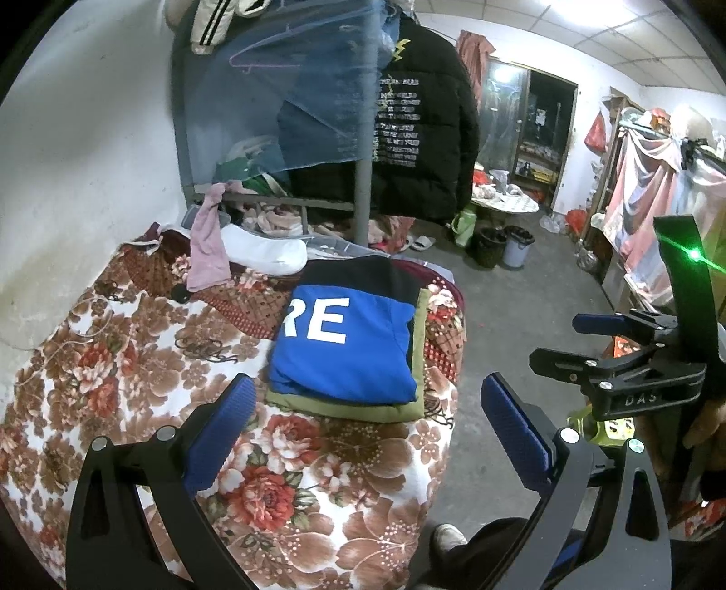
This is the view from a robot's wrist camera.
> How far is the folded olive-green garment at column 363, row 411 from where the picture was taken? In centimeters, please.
47.9 cm
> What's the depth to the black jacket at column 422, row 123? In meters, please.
0.666 m
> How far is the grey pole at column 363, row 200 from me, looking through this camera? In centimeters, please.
81.1 cm
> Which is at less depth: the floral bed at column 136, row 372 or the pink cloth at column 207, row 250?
the floral bed
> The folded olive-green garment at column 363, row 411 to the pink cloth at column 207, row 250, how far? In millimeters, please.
798 mm
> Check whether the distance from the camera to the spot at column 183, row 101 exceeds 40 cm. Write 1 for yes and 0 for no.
1
